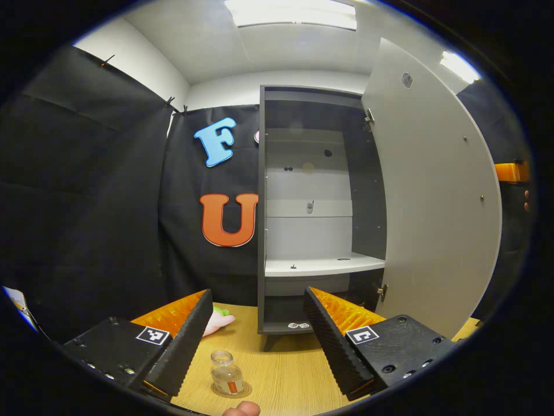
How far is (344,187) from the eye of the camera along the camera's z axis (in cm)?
71.8

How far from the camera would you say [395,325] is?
0.064 meters

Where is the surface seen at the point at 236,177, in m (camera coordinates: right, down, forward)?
(-0.206, -0.182, 0.928)

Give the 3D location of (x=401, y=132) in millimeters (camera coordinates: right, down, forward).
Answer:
(318, -215, 351)

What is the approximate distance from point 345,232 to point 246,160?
0.638 meters

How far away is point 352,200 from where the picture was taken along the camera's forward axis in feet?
2.292

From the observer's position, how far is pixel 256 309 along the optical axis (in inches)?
29.25

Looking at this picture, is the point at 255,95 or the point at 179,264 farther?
the point at 255,95

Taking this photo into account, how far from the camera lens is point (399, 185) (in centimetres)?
39.4

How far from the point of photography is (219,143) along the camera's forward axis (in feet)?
3.139

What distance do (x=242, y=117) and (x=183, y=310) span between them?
3.825 ft

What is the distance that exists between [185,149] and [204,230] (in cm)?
55.1

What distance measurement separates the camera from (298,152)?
2.379ft

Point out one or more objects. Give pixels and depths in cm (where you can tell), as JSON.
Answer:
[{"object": "wooden table", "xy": [287, 375]}, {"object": "round coaster", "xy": [246, 390]}, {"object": "tall dark cabinet", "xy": [319, 214], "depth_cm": 70.7}]

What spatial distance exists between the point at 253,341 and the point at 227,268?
425 mm

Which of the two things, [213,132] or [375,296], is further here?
[213,132]

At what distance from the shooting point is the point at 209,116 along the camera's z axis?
0.982m

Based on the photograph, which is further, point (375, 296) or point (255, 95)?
point (255, 95)
